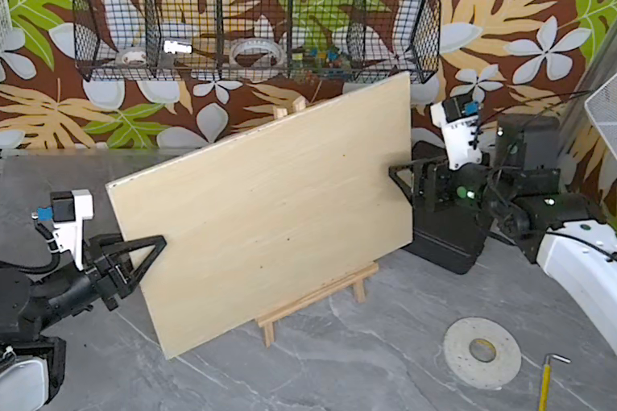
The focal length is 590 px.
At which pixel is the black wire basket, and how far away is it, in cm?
(223, 13), 98.6 cm
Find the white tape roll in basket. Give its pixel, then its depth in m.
(254, 51), 1.000 m
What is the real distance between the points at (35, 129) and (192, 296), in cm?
63.0
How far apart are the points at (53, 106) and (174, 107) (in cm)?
24.0
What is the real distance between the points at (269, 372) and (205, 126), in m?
0.536
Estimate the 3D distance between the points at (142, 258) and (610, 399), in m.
0.745
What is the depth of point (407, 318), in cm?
99.6
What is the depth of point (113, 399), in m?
0.899
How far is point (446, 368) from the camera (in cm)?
93.6
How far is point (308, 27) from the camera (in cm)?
100.9
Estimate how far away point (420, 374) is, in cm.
93.5
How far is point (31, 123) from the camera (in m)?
1.219
